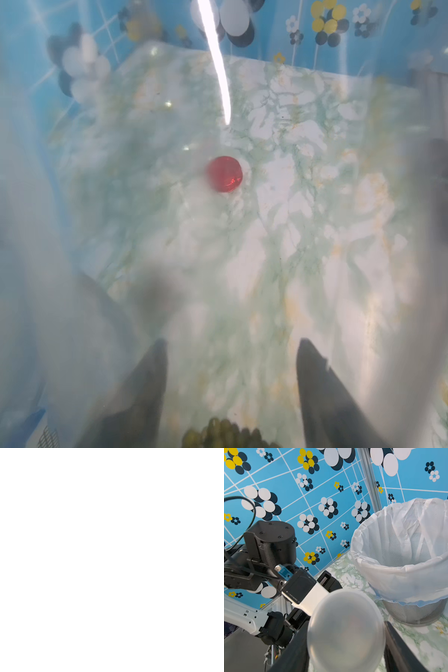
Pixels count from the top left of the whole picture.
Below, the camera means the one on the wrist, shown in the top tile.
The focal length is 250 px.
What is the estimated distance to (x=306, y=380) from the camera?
8.5 cm

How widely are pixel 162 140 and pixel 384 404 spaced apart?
48.2 centimetres

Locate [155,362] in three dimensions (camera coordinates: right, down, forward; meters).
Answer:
(-0.023, 0.043, 0.086)

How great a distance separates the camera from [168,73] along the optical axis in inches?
23.09

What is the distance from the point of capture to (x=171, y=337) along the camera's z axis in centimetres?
31.1

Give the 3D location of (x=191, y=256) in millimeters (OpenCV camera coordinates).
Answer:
(-46, 42, 360)

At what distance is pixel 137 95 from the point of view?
549 millimetres

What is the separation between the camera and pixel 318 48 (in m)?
0.566

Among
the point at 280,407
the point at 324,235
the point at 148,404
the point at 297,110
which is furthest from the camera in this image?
the point at 297,110

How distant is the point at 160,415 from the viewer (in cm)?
27.6

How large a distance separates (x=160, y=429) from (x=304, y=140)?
448 millimetres

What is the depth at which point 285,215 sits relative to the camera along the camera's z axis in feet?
1.259

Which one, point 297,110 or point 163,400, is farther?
point 297,110

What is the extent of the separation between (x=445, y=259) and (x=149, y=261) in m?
0.406

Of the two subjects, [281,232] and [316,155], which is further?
[316,155]

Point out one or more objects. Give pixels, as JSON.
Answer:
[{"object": "clear jar", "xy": [283, 271]}]

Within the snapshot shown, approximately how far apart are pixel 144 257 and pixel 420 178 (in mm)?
450

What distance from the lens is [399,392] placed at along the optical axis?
0.898 feet
